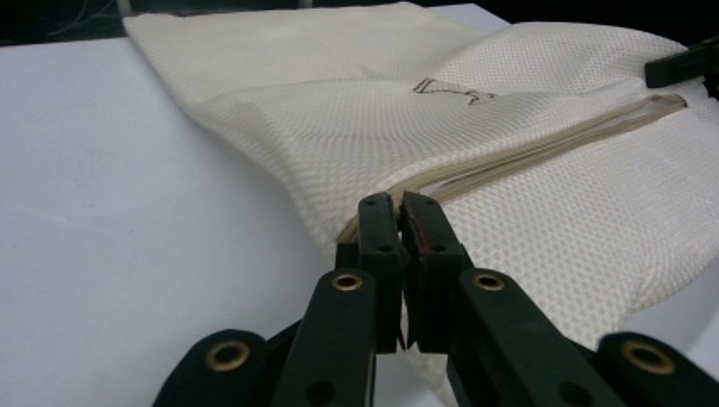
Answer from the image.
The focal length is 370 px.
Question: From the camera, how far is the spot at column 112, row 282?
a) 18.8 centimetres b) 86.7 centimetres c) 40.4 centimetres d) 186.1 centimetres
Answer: a

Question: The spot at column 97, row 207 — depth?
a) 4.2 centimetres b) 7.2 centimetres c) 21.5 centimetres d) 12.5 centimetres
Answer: c

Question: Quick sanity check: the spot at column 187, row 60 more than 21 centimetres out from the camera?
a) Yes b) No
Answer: a

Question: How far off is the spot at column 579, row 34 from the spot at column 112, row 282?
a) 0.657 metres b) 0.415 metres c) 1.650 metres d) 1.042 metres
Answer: b

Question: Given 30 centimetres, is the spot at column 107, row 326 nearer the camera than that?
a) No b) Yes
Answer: b

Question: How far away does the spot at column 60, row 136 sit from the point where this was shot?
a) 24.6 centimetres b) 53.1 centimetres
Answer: a

